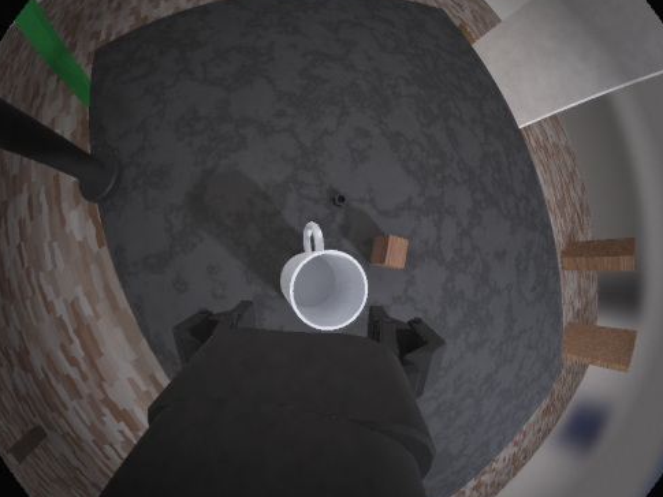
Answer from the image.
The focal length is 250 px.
Which has the larger depth value, the block @ [388, 251] or point [468, 301]? -> point [468, 301]
Please report how much more distance separates the camera from point [521, 381] than from the mug @ [324, 284]. (Unit: m) -> 0.176
How far from the nut @ [343, 197] is the mug @ [324, 284] (m)? -> 0.138
Length of the straight line joining the block @ [388, 251] and point [477, 393] (m)? -> 0.485
What depth would a depth sensor at the camera report for the nut @ [343, 197] (m)? -> 0.377
Am I right that point [477, 393] is closer to the camera than point [105, 131], or not? -> Nope.
How far away does point [197, 12] sit from the point where this was shot (m)? -> 0.307
